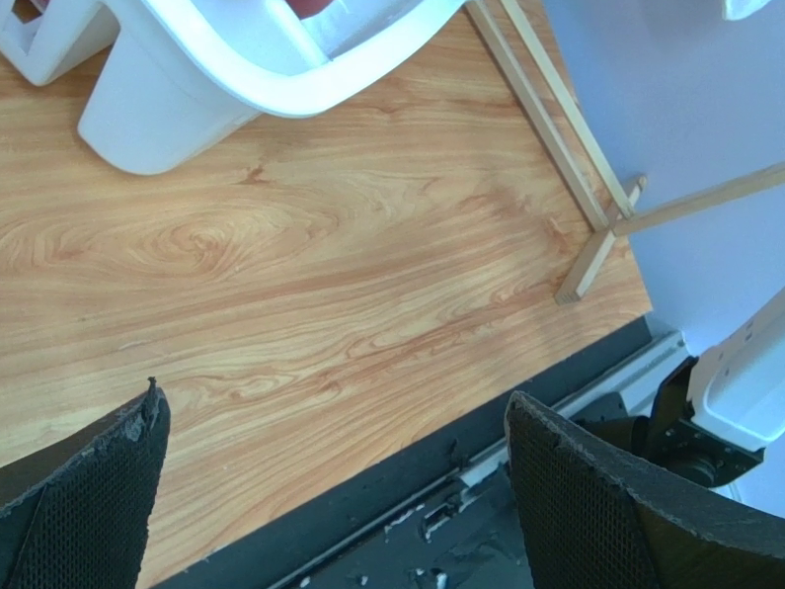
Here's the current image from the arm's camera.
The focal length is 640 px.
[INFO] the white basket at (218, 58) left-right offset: left 4.4 cm
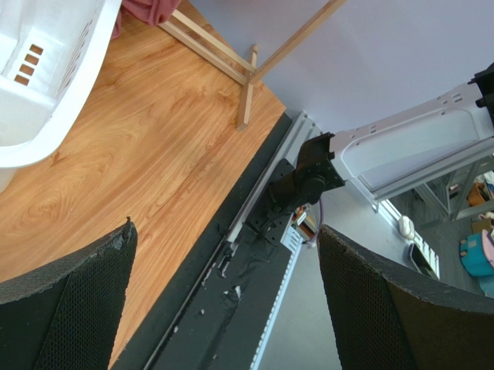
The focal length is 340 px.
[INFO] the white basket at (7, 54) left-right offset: left 25.4 cm
